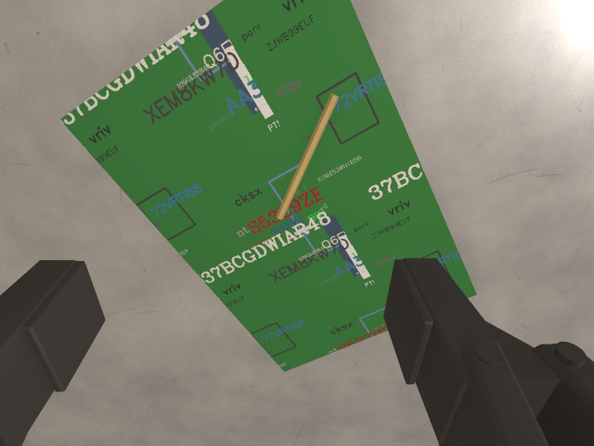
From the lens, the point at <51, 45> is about 0.177 m away.
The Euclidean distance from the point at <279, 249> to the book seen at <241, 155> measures 0.063 m.
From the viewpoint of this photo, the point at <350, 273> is 0.227 m away.
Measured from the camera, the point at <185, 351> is 0.281 m away.
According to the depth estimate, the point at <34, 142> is 0.200 m from the camera.
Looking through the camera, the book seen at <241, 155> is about 0.189 m away.
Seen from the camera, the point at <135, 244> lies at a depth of 0.233 m.
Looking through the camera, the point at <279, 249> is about 0.218 m away.
